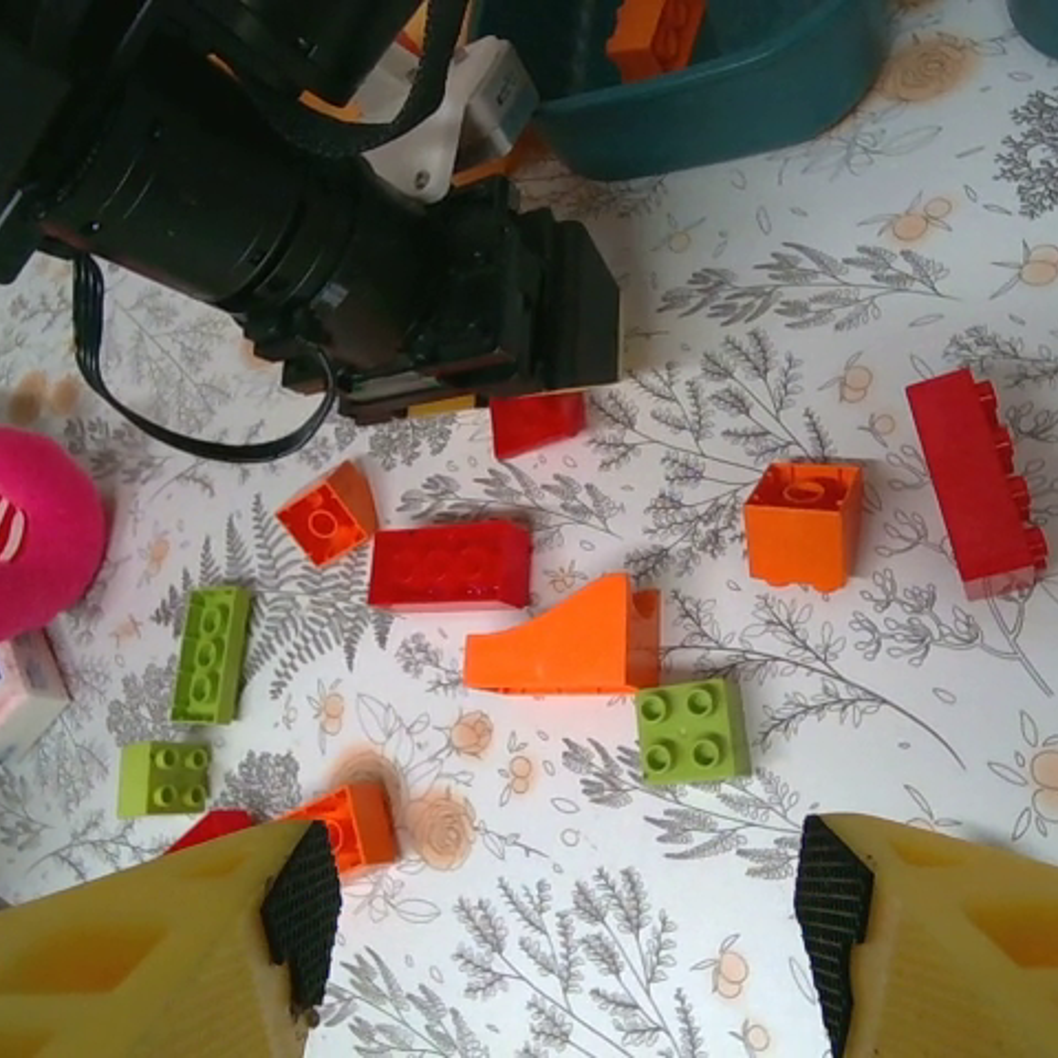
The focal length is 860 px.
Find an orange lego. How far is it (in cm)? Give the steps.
Location: (591, 644)
Edges: (488, 633), (660, 633)
Size in pixels = 660 − 488 = 172 px
Physical size ≈ 6.1 cm
Distance from the camera = focal length × physical size / size in pixels = 860 × 6.1 / 172 = 30.5 cm
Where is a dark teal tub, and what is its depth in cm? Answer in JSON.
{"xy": [783, 67], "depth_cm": 28.6}
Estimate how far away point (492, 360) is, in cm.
25.6
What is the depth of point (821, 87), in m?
0.301
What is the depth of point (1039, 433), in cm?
27.2
